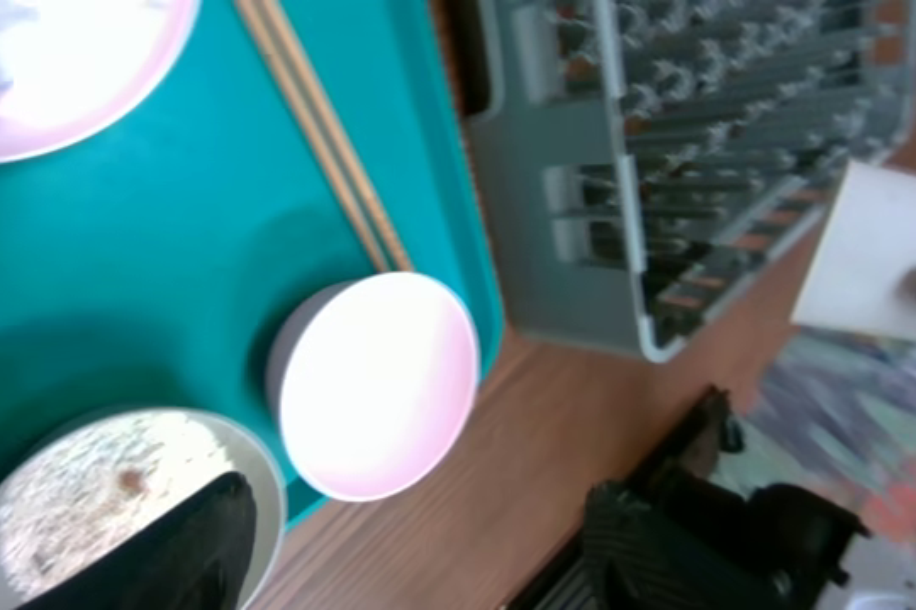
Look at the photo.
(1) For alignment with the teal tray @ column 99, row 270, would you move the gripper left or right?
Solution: left
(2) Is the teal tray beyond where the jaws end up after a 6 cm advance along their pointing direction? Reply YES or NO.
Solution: YES.
